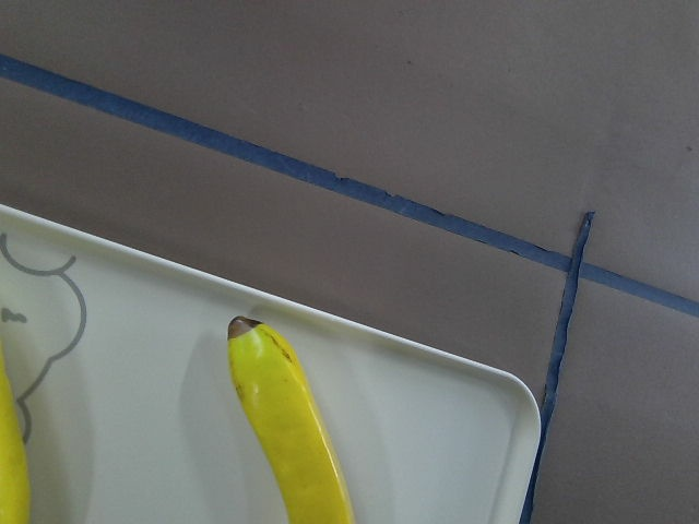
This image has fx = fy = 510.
**Question:** What's the distance to pixel column 297, row 435 from the camera position? Reply in plain English.
**Answer:** The depth is 22.9 centimetres.

**Question:** pixel column 568, row 325 further than 10 centimetres from cam
**Answer:** Yes.

**Question:** At what distance from the camera does pixel column 228, row 502 appear? Reply in plain English.
**Answer:** It's roughly 24.9 centimetres from the lens.

**Question:** Is pixel column 543, row 378 nearer to the point the photo was taken from than pixel column 303, row 123?
**Answer:** No.

**Question:** What's the z-distance of pixel column 98, row 44 from the camera? Reply in plain English.
**Answer:** I'd estimate 24.0 centimetres.

**Question:** From the camera's point of view, is pixel column 50, row 314 more than 10 centimetres away?
**Answer:** Yes.

**Question:** How far do you reckon pixel column 98, row 44 is from pixel column 228, row 502? Reply in plain English.
**Answer:** 23.0 centimetres

